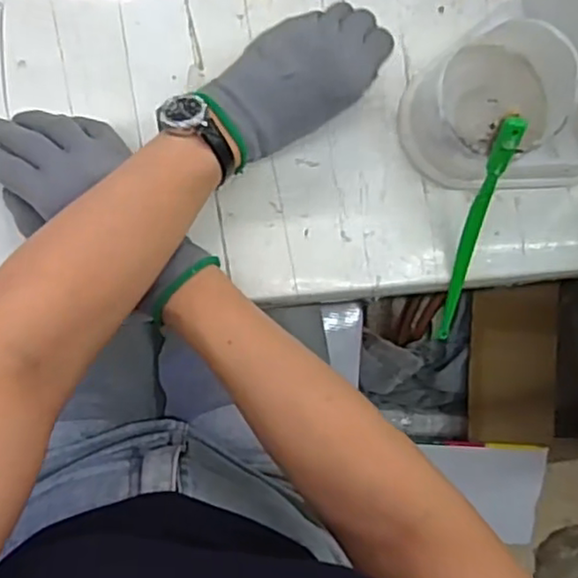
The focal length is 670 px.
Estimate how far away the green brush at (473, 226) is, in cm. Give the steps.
Edge pixels: (515, 114), (440, 341)
Physical span across the line of sight ≈ 16.7 cm
Span in pixels = √((515 − 440)² + (341 − 114)²) = 239 px
Depth = focal length × physical span / span in pixels = 670 × 16.7 / 239 = 46.8 cm
